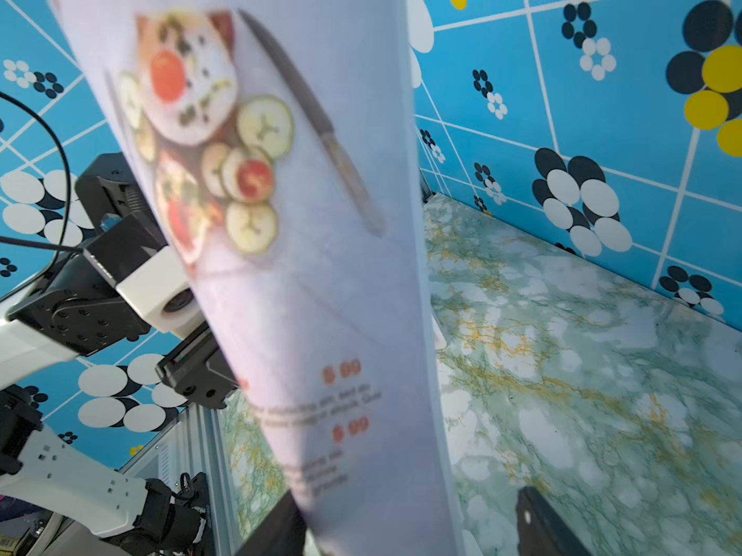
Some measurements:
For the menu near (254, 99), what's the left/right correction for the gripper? left 2.4 cm
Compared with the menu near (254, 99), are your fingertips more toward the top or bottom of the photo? bottom
